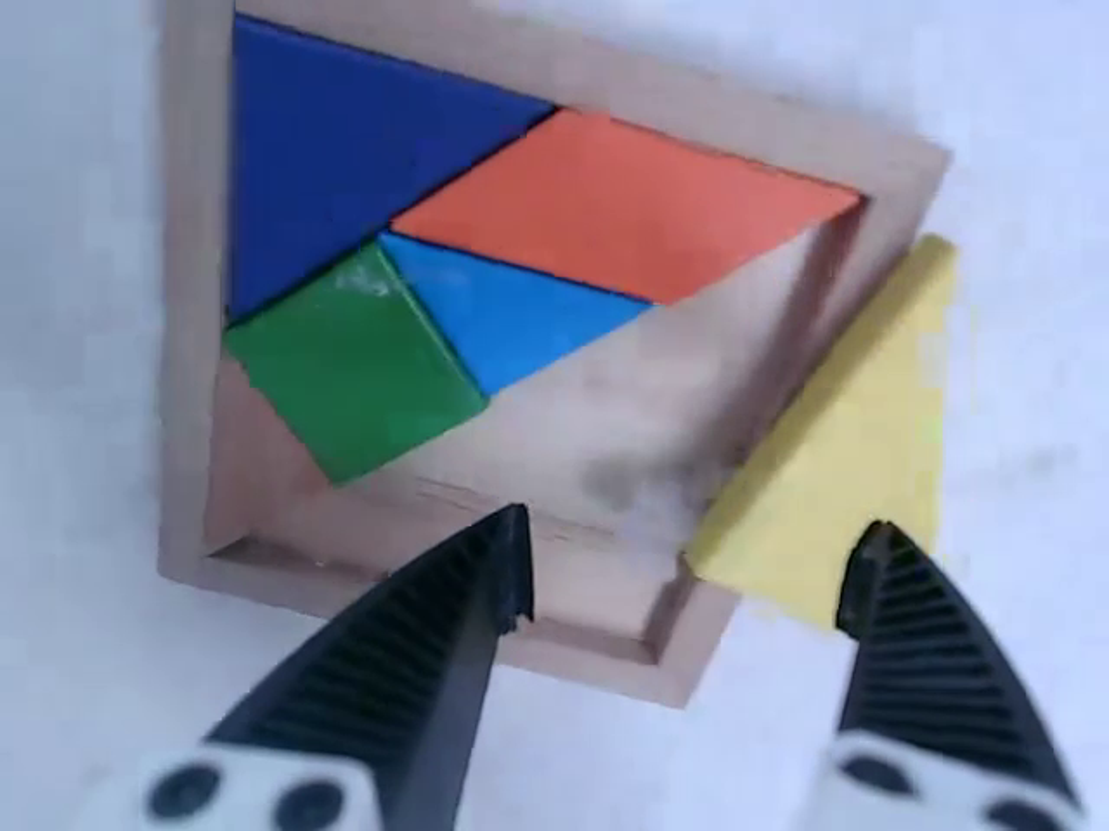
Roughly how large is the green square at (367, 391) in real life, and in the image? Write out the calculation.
Real size ≈ 3.9 cm
Edge pixels: (298, 291), (408, 449)
Size in pixels = √((408 − 298)² + (449 − 291)²) = 193 px
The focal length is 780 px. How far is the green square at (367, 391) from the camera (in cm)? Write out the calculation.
Depth = focal length × real size / size in pixels = 780 × 3.9 / 193 = 15.8 cm
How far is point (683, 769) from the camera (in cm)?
20.5
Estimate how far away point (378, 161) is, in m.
0.139
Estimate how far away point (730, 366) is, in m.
0.160
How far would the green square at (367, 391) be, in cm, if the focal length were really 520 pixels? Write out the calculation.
Depth = focal length × real size / size in pixels = 520 × 3.9 / 193 = 10.5 cm
